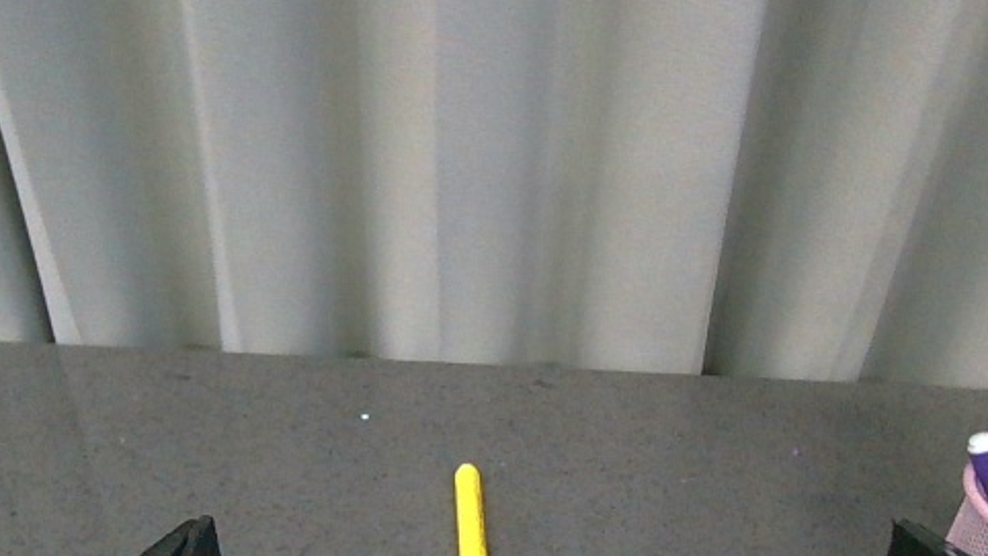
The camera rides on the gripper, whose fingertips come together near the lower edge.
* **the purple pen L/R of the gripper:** right
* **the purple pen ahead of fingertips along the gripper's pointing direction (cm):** 24.7
